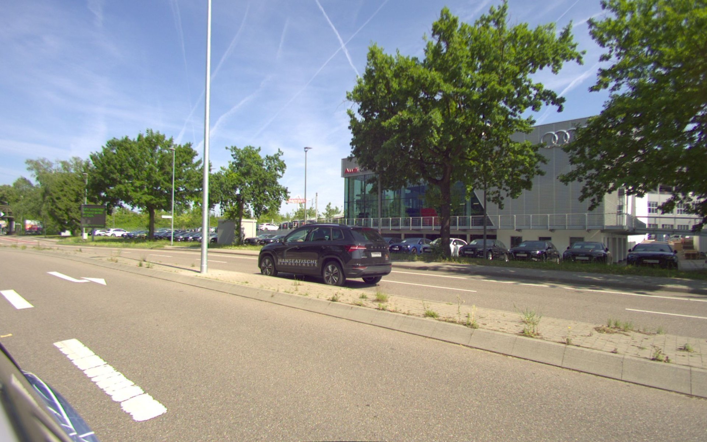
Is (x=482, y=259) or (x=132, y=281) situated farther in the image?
(x=482, y=259)

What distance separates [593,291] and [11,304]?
13.6 meters

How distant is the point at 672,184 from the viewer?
58.3ft

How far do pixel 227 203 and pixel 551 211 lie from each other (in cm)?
2862

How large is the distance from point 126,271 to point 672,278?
59.0 ft

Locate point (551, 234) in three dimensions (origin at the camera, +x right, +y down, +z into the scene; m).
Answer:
(18.25, 1.25, 32.91)

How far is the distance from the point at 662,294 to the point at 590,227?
22551 millimetres

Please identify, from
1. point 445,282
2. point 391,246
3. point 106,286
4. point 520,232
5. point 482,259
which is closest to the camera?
point 391,246

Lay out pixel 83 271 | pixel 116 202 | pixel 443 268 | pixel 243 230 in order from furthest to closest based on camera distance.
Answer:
pixel 116 202
pixel 243 230
pixel 443 268
pixel 83 271

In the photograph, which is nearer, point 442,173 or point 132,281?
point 132,281

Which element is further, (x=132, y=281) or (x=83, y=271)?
(x=83, y=271)

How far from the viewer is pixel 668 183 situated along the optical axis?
693 inches

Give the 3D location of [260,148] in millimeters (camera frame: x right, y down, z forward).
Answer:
(-7789, -6170, 32716)

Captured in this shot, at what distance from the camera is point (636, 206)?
54459 mm

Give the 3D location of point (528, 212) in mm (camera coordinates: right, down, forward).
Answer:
(16724, -680, 34041)

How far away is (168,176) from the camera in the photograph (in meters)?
43.0

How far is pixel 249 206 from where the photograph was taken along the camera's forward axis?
3386 centimetres

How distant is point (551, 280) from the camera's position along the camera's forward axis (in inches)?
508

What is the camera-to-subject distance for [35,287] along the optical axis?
30.0 ft

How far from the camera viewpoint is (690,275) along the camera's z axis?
12.4 meters

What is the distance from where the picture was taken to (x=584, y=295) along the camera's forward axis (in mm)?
9048

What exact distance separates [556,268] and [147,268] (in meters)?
15.2

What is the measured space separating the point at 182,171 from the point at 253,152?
15.8 metres
